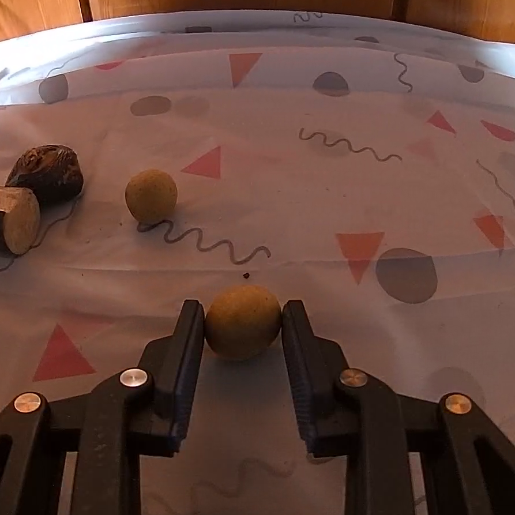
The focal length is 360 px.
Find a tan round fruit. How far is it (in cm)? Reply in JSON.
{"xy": [244, 316], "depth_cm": 11.2}
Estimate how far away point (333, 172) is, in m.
0.20
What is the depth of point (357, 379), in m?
0.08
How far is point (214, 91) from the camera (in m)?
0.26
